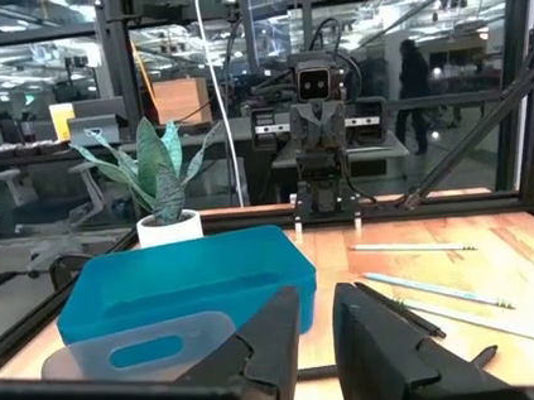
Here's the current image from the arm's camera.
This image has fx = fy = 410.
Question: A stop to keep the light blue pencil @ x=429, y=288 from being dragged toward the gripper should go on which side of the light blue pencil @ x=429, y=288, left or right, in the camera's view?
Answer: left

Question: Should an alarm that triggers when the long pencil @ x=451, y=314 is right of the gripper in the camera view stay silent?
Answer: no

